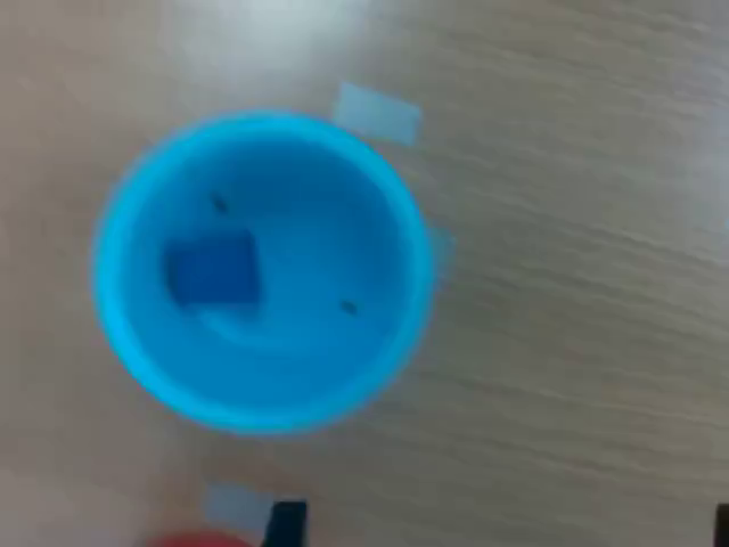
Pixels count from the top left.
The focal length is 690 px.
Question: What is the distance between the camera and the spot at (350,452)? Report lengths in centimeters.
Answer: 29.5 centimetres.

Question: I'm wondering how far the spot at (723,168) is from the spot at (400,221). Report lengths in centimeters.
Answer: 15.4 centimetres.

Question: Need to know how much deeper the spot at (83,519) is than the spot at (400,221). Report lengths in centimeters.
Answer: 9.1 centimetres.

